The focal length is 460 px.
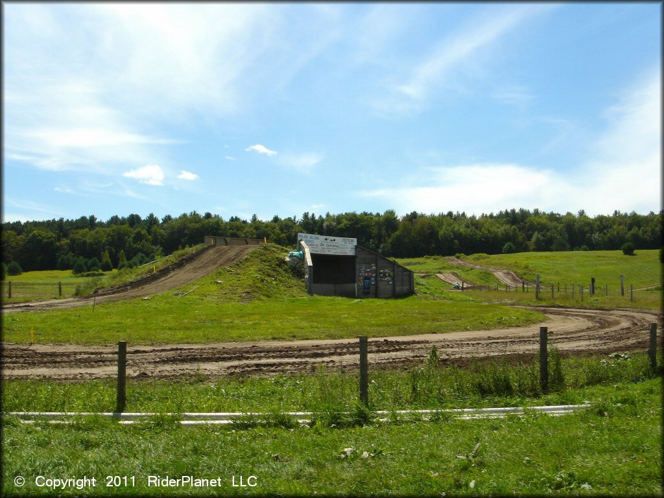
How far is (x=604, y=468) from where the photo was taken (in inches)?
212

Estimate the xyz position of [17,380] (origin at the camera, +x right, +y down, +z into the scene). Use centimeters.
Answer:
(-745, 312, 1084)

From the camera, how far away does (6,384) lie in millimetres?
10039

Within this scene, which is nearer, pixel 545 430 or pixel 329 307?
pixel 545 430

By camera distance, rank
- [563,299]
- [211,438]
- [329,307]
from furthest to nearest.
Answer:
[563,299]
[329,307]
[211,438]

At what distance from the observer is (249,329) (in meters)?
20.5

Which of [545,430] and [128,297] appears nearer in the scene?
[545,430]

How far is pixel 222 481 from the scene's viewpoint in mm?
5340

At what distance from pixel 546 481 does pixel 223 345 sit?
1315 centimetres

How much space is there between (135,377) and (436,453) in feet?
27.6

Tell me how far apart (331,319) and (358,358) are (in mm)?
10103

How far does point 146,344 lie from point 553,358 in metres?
13.4

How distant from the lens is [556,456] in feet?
19.2

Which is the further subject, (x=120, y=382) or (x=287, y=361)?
(x=287, y=361)

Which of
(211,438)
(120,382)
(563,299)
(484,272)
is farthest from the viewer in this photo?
(484,272)

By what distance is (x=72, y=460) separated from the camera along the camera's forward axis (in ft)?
19.2

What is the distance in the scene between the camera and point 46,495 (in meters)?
4.95

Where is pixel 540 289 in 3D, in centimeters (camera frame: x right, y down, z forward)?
(2551, 496, 5600)

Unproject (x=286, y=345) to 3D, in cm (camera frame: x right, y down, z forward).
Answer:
(-166, 357, 1686)

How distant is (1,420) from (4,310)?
24797 millimetres

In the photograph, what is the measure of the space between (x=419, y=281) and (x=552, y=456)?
1720 inches

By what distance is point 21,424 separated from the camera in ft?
24.0

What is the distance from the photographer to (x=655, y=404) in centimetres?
816
